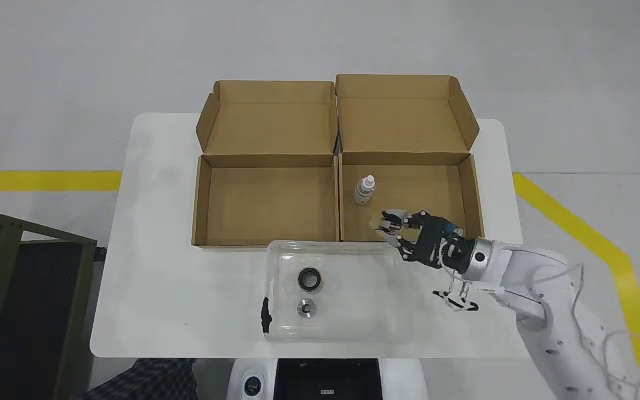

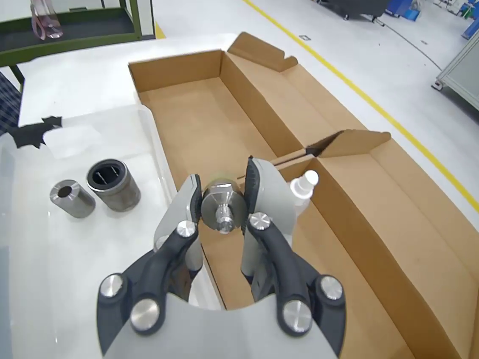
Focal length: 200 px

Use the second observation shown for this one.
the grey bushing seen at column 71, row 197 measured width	4 centimeters
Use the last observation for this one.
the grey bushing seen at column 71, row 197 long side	6 centimeters
